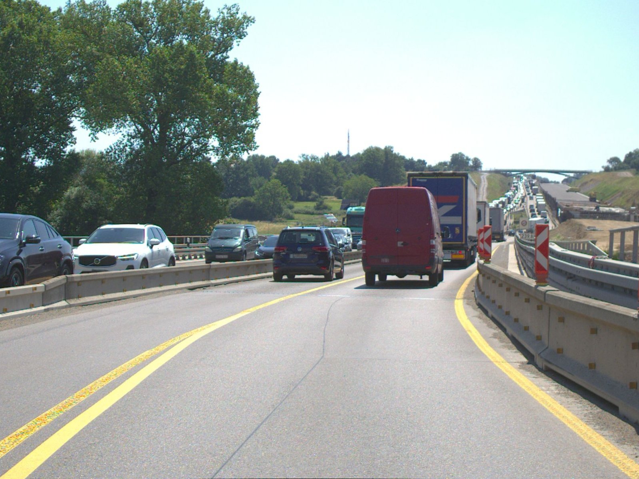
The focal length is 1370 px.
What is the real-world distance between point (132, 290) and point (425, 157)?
106 feet

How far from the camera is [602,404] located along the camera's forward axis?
11.8 metres

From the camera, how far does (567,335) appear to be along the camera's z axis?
548 inches

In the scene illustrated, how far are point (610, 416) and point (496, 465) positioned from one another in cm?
252

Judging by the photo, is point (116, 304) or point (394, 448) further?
point (116, 304)

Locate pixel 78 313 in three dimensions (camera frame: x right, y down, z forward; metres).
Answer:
(-3.99, 1.22, 22.65)

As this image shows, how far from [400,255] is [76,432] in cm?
2589

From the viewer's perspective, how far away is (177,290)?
100 ft

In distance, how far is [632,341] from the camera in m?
11.0

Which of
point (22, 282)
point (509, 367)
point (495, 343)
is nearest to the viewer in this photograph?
point (509, 367)

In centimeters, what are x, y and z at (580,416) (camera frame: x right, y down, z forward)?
(209, 141, 1100)

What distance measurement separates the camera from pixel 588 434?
397 inches

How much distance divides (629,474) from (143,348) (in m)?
8.89

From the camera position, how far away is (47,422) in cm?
1022

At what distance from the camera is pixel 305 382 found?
1290 centimetres

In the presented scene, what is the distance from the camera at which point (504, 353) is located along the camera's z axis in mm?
16392

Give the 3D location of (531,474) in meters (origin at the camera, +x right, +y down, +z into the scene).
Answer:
(1.30, 1.44, 8.45)

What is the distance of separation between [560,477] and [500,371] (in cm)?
610

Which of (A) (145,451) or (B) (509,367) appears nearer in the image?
(A) (145,451)

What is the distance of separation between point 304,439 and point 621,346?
11.1ft

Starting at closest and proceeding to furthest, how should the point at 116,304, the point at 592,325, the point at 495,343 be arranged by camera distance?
the point at 592,325 < the point at 495,343 < the point at 116,304

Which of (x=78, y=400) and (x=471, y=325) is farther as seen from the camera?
(x=471, y=325)

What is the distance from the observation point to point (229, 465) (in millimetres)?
8474
